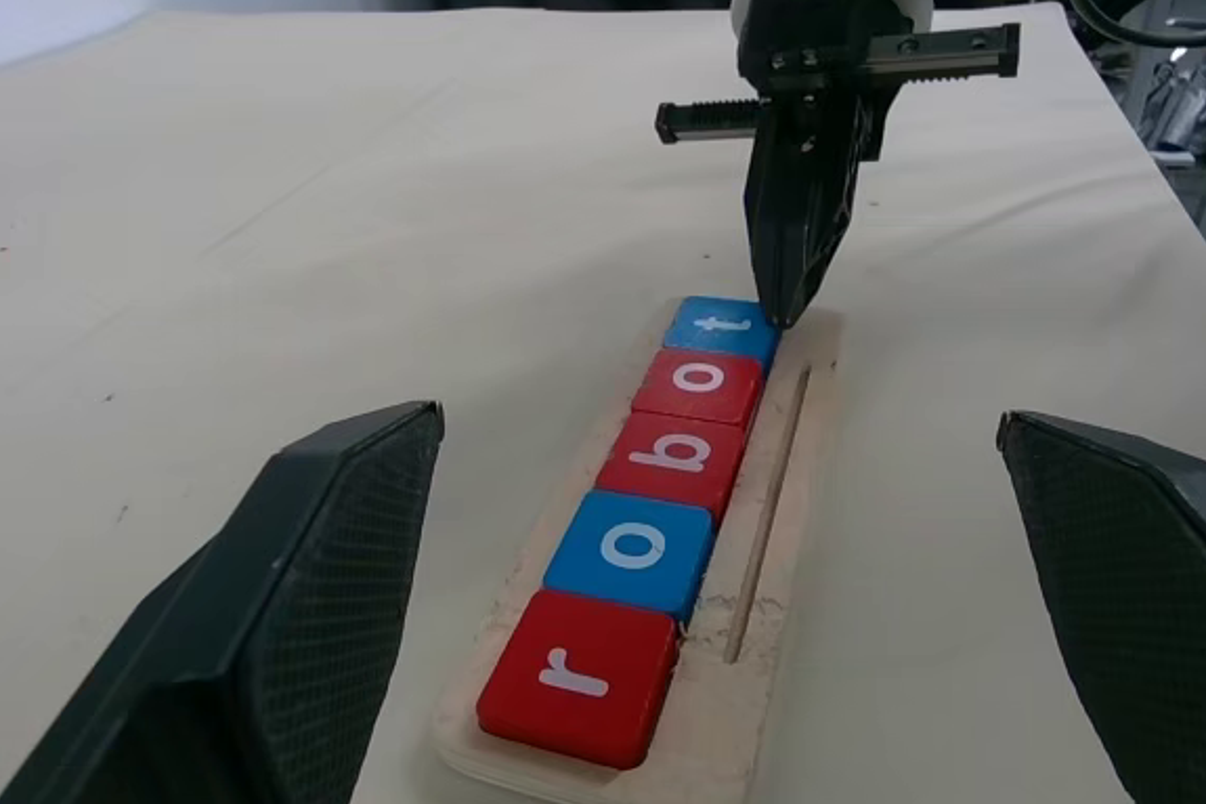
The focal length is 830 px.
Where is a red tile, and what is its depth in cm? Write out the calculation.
Position in the image: (577, 683)
Opposite edges: (503, 654), (663, 697)
Size in pixels = √((663 − 503)² + (697 − 654)²) = 166 px
Physical size ≈ 3.0 cm
Distance = focal length × physical size / size in pixels = 830 × 3.0 / 166 = 15.0 cm
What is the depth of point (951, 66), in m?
0.23
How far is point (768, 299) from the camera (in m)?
0.24
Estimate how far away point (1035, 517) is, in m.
0.10
